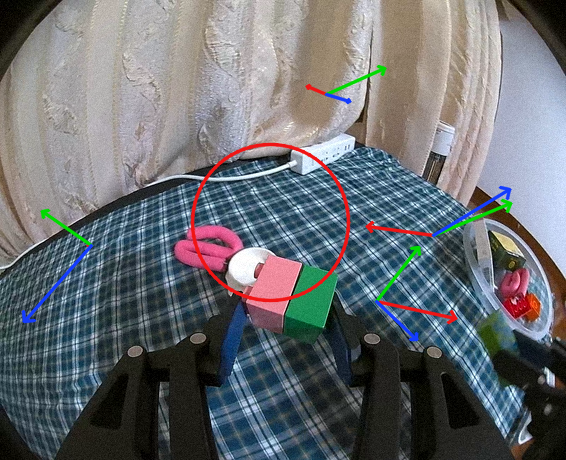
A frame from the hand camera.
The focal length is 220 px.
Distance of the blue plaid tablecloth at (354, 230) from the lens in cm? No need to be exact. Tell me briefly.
28cm from the camera.

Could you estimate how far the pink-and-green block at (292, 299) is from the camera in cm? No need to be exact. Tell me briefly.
Maybe 10cm.

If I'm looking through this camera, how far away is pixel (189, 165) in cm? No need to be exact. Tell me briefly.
The depth is 39cm.

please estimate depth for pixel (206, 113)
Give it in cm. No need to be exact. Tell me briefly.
I'd say 29cm.

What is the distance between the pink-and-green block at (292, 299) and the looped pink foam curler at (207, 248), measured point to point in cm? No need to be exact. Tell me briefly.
It comes to 16cm.

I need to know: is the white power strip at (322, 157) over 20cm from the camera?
Yes

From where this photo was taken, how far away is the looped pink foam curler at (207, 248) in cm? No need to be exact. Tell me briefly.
Its depth is about 24cm.

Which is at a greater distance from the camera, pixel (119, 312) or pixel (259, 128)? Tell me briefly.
Pixel (259, 128) lies farther out.

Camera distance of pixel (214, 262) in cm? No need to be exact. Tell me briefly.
The camera is 22cm from pixel (214, 262).

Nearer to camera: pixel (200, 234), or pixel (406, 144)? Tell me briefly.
It looks like pixel (200, 234) is nearer.

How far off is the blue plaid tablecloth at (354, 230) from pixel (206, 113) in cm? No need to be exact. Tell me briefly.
Approximately 28cm.

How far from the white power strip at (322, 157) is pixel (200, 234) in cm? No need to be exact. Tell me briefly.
They're about 28cm apart.

